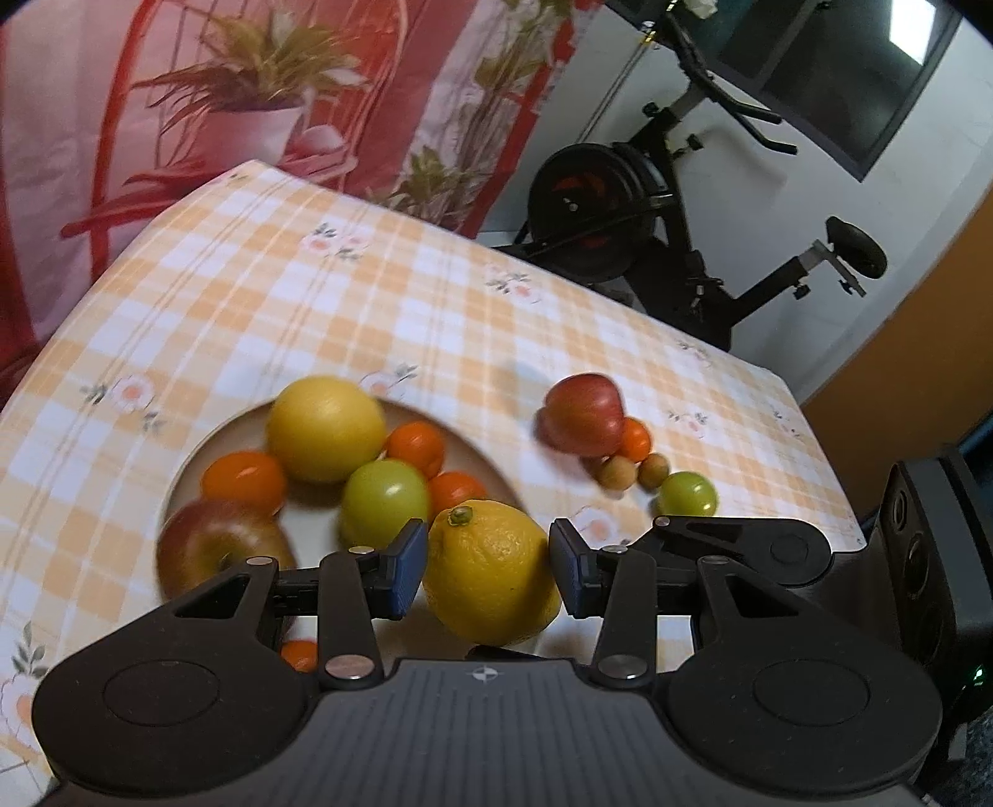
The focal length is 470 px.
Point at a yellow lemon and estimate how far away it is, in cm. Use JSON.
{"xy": [491, 590], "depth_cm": 14.5}
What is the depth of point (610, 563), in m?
0.107
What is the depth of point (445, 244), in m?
0.476
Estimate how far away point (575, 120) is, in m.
1.395
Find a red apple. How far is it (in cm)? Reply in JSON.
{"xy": [581, 421], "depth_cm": 30.8}
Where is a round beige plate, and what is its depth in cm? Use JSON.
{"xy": [308, 516], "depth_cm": 22.6}
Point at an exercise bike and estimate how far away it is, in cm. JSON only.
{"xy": [597, 200], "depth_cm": 130.7}
